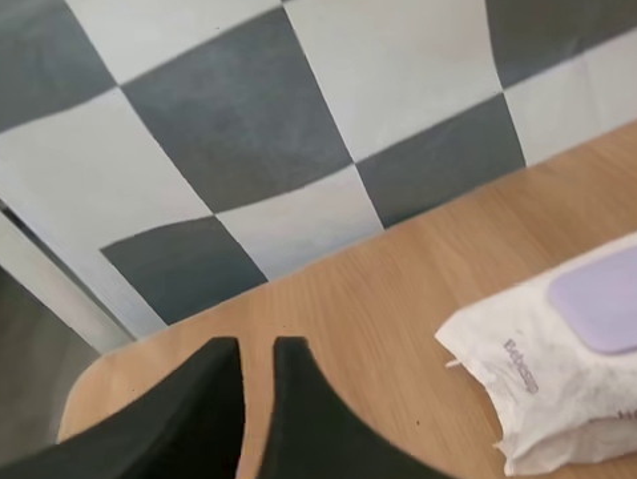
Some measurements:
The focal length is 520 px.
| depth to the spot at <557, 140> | 52.4 cm |
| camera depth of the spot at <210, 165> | 49.7 cm |
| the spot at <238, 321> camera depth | 53.9 cm |
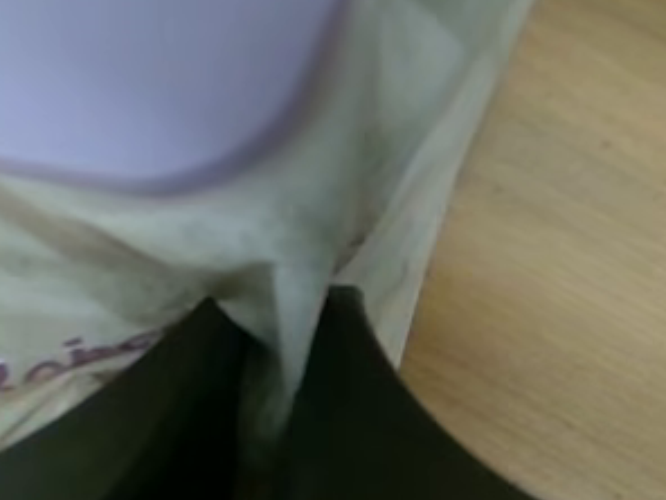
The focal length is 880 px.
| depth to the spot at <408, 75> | 13.2 cm |
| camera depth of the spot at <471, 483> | 7.6 cm |
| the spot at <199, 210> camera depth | 9.8 cm |
